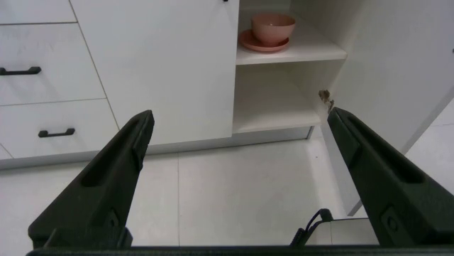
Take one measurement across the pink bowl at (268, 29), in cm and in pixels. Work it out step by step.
Actual span ≈ 12.7 cm
Opposite edges: (252, 29), (293, 29)
Apparent span = 293 - 252 = 41 px
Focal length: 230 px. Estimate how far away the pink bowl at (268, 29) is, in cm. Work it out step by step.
Distance from the camera = focal length · actual span / apparent span = 230 · 12.7 / 41 = 71.2 cm
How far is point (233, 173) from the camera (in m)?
0.868
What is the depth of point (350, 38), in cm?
71.3
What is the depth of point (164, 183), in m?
0.826
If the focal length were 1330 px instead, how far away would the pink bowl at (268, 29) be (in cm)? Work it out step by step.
Distance from the camera = focal length · actual span / apparent span = 1330 · 12.7 / 41 = 412.0 cm
